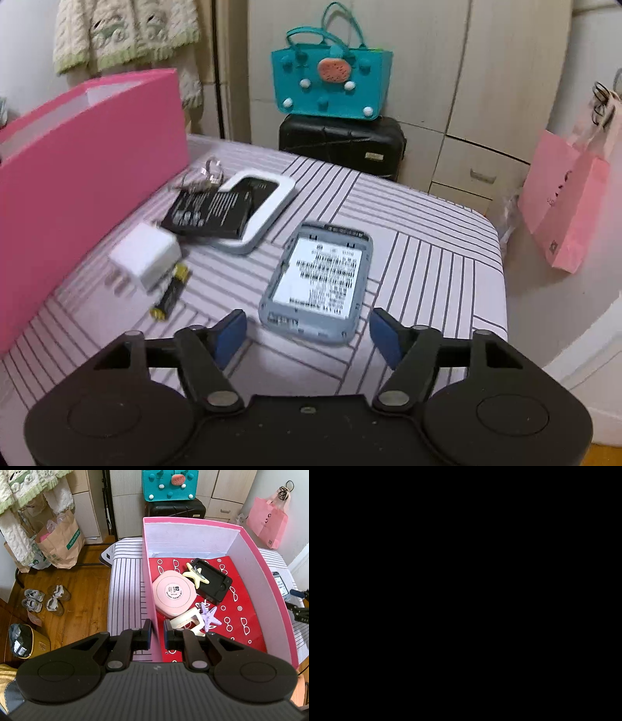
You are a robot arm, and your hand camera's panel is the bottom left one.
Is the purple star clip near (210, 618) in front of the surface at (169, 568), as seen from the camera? yes
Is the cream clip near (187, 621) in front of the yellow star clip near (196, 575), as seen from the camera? yes
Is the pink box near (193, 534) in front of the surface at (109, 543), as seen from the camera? yes
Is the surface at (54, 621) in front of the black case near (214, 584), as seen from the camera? no
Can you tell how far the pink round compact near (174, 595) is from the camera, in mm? approx. 234 millimetres
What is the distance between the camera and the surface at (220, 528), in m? approx. 0.244 metres
